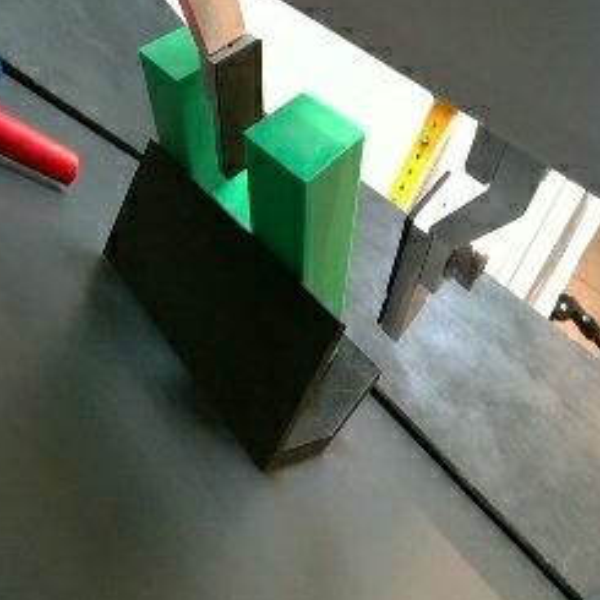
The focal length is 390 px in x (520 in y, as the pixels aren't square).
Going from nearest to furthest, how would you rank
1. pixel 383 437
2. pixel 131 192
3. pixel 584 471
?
pixel 131 192
pixel 383 437
pixel 584 471

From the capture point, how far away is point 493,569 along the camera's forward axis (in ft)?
0.723

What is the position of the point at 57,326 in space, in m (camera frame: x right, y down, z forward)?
(-0.077, 0.006, 0.118)

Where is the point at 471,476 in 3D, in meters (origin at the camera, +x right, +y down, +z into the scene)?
(0.140, 0.109, 0.316)

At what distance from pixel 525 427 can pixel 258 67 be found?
0.330 m

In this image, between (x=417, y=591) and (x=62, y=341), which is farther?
(x=417, y=591)

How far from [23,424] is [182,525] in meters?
0.040

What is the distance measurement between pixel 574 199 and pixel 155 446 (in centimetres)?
53.2

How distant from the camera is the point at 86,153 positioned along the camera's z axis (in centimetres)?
32.8

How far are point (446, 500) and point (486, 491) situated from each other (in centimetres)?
7.2

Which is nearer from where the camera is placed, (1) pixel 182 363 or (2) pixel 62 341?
(2) pixel 62 341

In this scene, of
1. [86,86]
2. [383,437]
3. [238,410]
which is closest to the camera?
[238,410]

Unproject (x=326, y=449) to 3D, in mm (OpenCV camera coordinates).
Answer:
(13, 56, 191)

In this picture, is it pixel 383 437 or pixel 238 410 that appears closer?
pixel 238 410

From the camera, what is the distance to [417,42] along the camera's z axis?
6.9 centimetres

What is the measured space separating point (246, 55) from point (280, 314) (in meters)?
0.073

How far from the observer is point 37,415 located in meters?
0.088

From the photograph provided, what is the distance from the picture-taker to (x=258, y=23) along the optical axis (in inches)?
26.04

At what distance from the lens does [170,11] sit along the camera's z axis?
1.811ft

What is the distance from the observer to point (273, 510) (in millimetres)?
123

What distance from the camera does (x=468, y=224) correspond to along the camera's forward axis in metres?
0.093

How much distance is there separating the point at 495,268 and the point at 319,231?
1.470 ft

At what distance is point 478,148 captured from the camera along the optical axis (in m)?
0.091
